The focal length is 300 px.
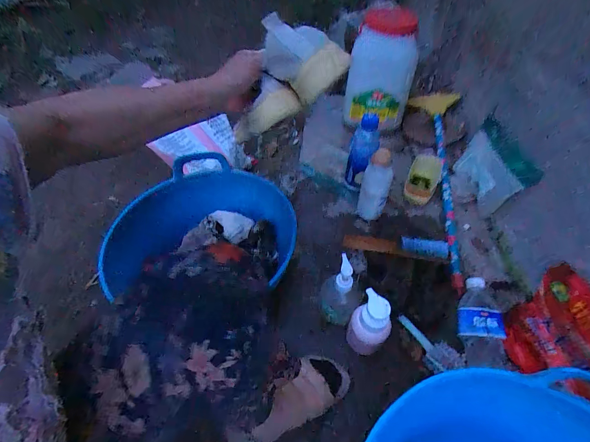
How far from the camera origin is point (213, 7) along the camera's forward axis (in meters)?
0.349

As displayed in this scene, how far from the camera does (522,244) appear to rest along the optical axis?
2.166 feet

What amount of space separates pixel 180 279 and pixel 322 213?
41.1 centimetres

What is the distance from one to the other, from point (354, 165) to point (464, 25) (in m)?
0.521

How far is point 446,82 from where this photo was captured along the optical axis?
1086mm

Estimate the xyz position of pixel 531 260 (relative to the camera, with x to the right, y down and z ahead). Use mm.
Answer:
(489, 83, 620)

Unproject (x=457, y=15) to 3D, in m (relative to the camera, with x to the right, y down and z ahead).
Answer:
(0.460, -0.584, 0.853)

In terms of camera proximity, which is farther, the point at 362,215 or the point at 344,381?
the point at 362,215

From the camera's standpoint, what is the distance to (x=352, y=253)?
652mm

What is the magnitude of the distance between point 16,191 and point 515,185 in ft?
2.892

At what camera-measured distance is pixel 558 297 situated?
0.553 meters

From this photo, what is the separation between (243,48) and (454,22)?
78.7 cm

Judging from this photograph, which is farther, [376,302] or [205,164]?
[205,164]

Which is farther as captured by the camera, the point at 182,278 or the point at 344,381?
the point at 182,278

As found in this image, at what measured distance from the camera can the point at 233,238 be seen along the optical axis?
0.749 meters

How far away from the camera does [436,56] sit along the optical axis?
993mm

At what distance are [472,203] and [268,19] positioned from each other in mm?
693

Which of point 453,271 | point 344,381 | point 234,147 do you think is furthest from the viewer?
point 234,147

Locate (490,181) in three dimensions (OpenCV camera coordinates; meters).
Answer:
(0.491, -0.101, 0.756)

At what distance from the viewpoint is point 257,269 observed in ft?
2.422

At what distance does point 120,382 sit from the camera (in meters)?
0.235

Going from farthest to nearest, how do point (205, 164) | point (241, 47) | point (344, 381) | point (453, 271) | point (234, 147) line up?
point (234, 147) → point (205, 164) → point (453, 271) → point (344, 381) → point (241, 47)

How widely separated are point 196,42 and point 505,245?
0.754 metres
